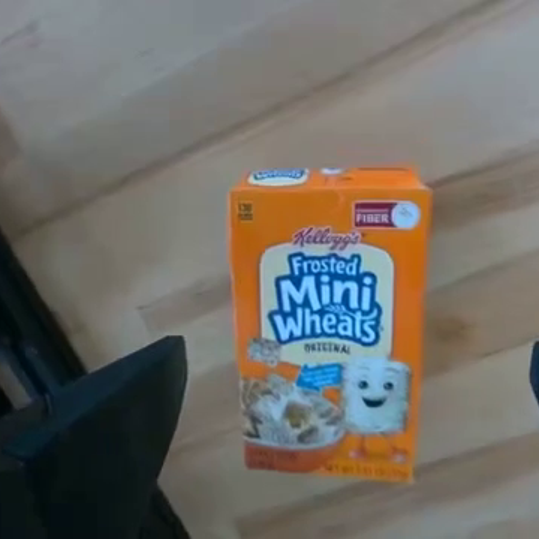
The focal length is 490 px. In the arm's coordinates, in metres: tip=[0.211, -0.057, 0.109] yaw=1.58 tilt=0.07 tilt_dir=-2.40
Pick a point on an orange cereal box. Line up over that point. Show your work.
Orange cereal box: at (328, 324)
Where the gripper would land: (355, 272)
Error right in the picture ≈ -0.010 m
Error up in the picture ≈ -0.021 m
Picture right, in the arm's axes = (cos(yaw), sin(yaw)) = (cos(1.58), sin(1.58)) = (-0.009, 1.000)
Picture up, in the arm's axes = (-sin(yaw), cos(yaw)) = (-1.000, -0.009)
Move = error right * picture right + error up * picture up = -0.010 * (-0.009, 1.000) + (-0.021) * (-1.000, -0.009) = (0.021, -0.010) m
Goal = tip + move = (0.211, -0.057) + (0.021, -0.010) = (0.232, -0.067) m
Length of the move = sqrt(0.021^2 + (-0.010)^2) = 0.023 m
Already lined up (within 0.02 m)? 0.023 >= 0.02, so no
